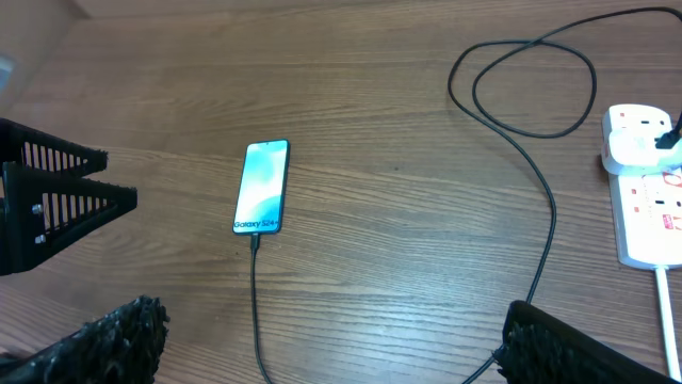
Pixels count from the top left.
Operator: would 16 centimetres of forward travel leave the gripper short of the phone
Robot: yes
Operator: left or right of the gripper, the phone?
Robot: left
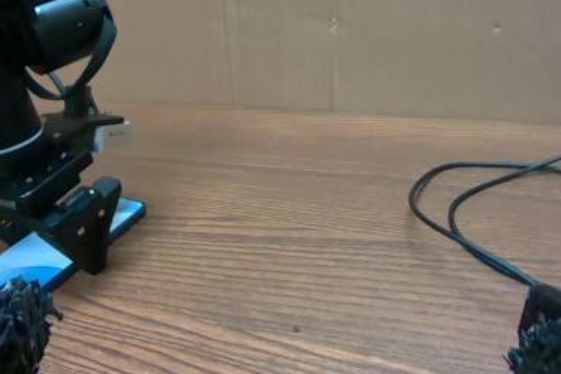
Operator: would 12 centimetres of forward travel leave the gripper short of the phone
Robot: yes
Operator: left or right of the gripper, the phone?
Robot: left
